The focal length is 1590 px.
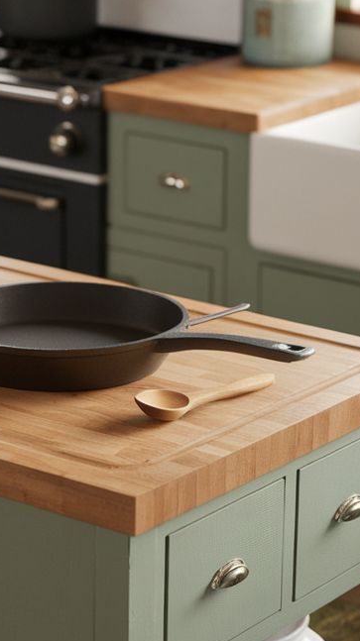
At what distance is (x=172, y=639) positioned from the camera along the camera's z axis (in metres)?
1.61

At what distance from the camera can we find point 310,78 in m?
3.83

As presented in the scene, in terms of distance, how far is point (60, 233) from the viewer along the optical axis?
379 cm

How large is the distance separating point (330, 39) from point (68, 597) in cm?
266

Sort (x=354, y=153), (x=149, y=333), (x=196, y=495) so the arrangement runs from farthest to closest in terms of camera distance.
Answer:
(x=354, y=153), (x=149, y=333), (x=196, y=495)

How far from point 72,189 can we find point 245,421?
210 centimetres

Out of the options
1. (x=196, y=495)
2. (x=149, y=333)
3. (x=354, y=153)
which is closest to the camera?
(x=196, y=495)

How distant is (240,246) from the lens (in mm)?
3545

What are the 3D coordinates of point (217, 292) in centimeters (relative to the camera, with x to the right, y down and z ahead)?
(9, -6, 361)

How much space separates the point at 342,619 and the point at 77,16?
6.13ft

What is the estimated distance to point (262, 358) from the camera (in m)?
1.84

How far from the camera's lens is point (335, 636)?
3.20 meters

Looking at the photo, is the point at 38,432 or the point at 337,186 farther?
the point at 337,186

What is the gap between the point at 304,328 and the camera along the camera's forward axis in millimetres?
2046

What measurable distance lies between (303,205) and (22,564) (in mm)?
1879

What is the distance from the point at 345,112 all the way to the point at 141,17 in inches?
35.8

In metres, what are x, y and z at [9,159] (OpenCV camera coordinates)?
(-0.41, -0.39, 3.84)

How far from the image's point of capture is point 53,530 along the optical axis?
1.60m

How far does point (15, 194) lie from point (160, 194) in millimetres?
389

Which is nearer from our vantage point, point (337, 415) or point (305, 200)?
point (337, 415)

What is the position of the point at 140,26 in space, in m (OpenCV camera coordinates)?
(-0.11, -0.82, 4.44)

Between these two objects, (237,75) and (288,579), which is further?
(237,75)

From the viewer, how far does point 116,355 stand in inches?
68.3
